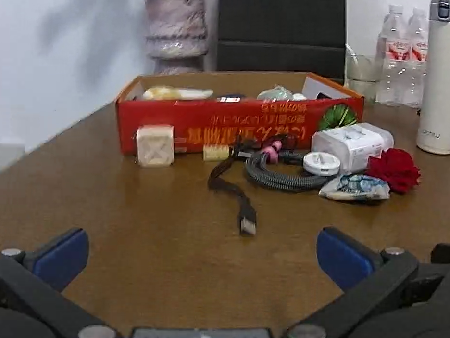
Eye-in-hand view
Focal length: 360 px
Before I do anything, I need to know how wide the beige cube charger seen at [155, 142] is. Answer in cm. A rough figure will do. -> Just about 4 centimeters.
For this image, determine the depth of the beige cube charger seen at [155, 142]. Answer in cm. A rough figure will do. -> It's roughly 41 centimeters from the lens.
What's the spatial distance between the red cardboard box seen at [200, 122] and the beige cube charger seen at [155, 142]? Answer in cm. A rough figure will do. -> 6 centimeters
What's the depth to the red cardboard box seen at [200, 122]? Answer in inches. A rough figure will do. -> Roughly 17 inches from the viewpoint.
